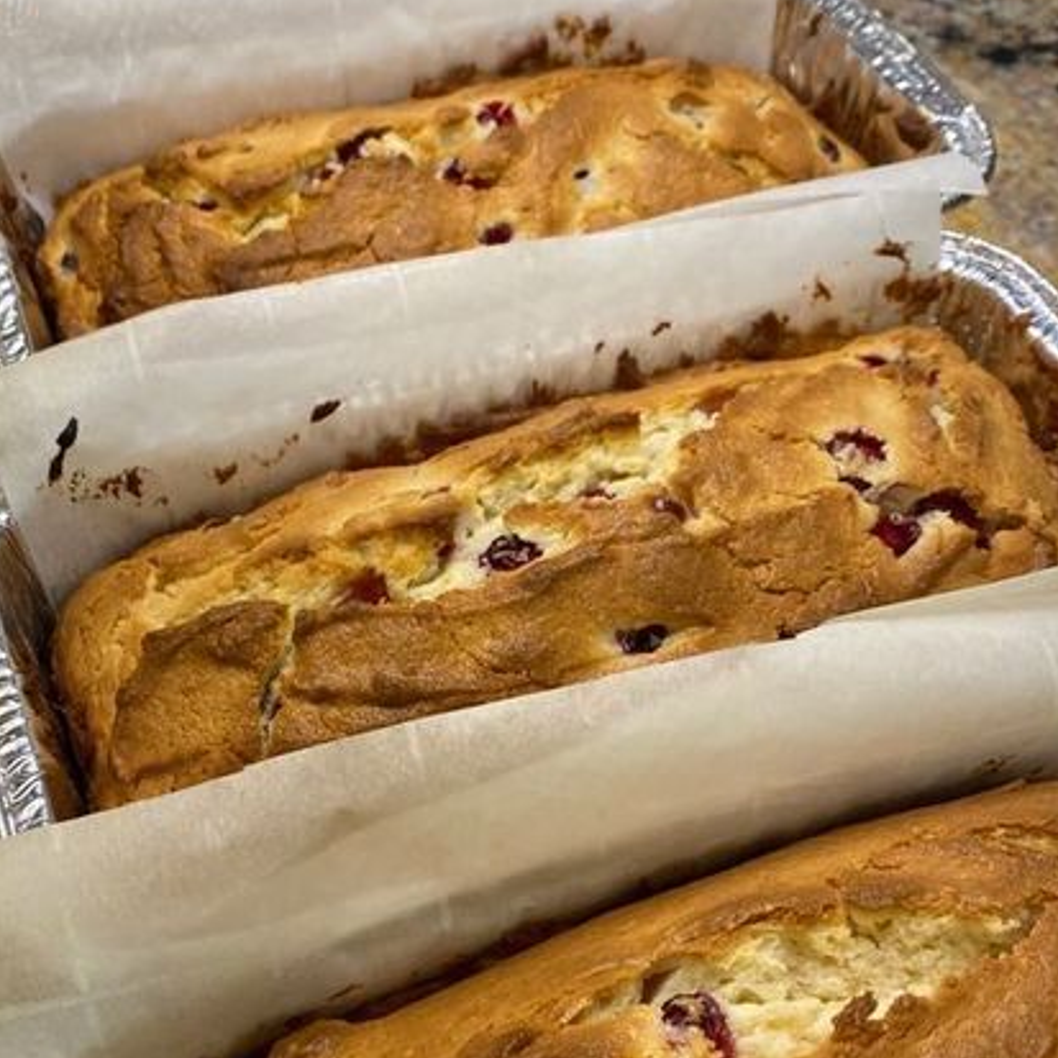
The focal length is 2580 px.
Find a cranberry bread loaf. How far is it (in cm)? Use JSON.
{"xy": [562, 559], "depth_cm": 43.7}
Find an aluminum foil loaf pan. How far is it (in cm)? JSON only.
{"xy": [805, 57], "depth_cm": 55.7}
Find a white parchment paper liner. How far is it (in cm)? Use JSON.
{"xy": [516, 828], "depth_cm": 41.0}
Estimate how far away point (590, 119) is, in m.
0.509
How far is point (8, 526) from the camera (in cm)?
46.2
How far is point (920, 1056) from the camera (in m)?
0.380
